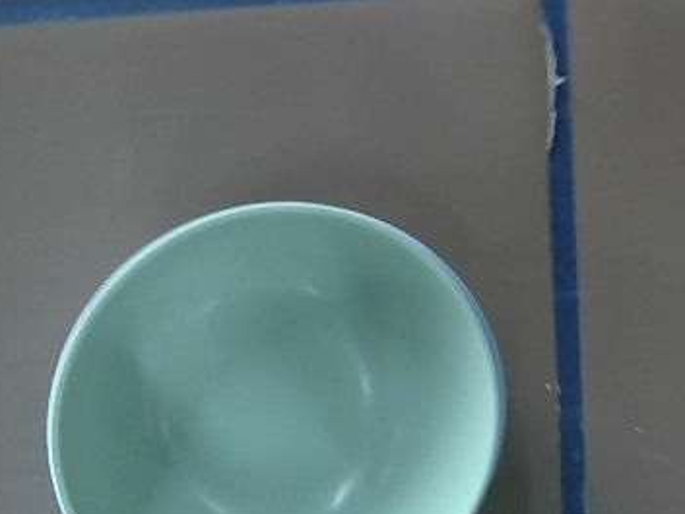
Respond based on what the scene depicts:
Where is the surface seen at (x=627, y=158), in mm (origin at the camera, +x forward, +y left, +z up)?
(336, -107, 37)

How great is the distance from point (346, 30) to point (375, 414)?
14.0cm

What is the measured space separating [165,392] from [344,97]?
12.4 cm

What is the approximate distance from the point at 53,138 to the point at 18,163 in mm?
16

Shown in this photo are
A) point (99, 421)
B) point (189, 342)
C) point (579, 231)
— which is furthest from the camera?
point (579, 231)

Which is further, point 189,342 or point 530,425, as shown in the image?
point 530,425

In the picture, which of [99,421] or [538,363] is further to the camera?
[538,363]

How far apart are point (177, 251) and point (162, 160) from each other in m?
0.066

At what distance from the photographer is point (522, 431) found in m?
0.341

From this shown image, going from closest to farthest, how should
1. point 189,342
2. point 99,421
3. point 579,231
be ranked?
point 99,421
point 189,342
point 579,231

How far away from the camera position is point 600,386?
0.340m

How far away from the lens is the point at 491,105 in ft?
1.101

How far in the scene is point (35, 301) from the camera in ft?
1.121

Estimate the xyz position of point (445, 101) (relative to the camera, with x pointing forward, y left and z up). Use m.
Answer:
(0.336, -0.038, 0.057)

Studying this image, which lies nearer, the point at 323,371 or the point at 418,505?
the point at 418,505

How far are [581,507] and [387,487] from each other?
0.275 feet

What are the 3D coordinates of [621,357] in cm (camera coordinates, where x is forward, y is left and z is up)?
(33.9, -10.8, -3.9)

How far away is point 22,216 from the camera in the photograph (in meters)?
0.340

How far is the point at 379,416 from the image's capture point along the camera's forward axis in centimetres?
32.6

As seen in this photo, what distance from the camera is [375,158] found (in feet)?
1.106

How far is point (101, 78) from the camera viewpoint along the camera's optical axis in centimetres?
33.7

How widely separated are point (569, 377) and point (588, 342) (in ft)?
0.050

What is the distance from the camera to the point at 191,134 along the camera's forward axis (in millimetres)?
338
